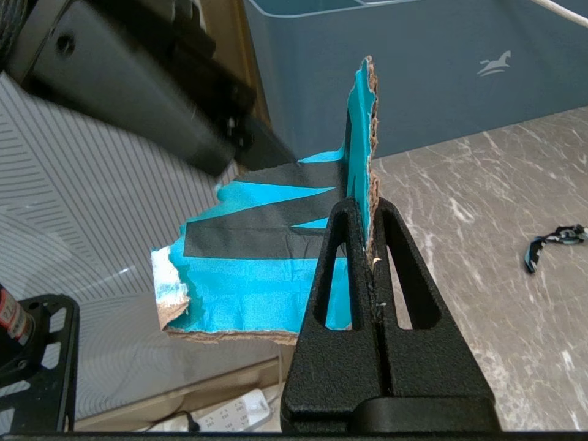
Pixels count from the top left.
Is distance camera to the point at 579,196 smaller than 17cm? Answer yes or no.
no

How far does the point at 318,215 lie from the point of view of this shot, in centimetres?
15.4cm or so.

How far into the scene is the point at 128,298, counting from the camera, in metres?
0.825m, roughly.

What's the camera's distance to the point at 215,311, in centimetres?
Around 13.4cm.

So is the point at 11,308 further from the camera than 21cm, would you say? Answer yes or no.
yes

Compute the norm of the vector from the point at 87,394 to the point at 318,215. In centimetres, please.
approx 106.6cm

